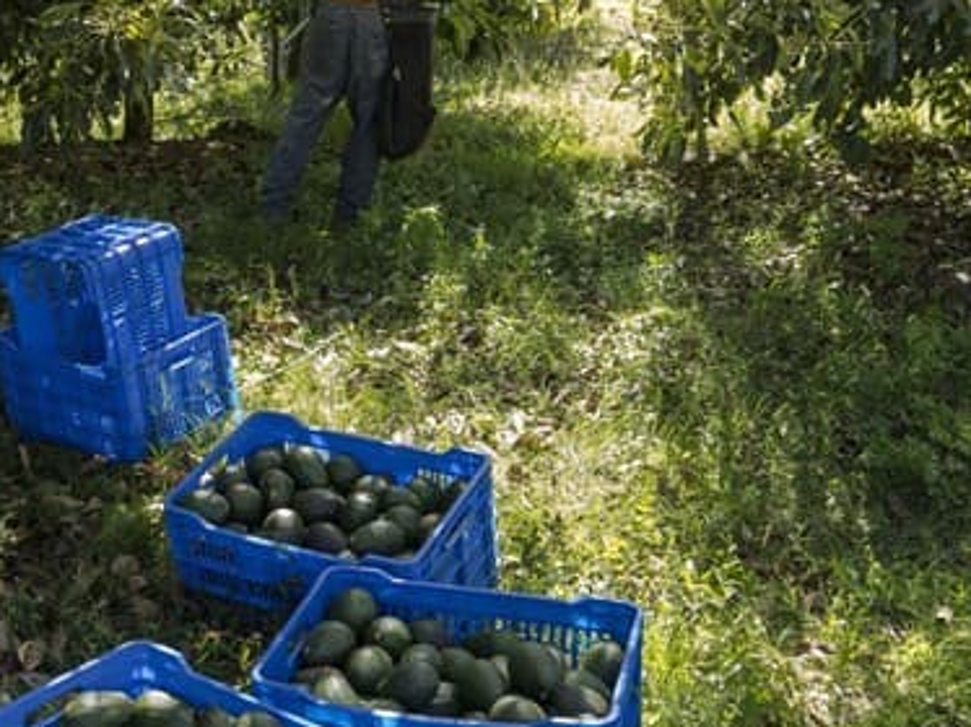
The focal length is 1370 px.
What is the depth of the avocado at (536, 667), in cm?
250.6
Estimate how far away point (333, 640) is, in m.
2.60
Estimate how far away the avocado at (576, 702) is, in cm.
240.8
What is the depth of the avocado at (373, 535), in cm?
307.0
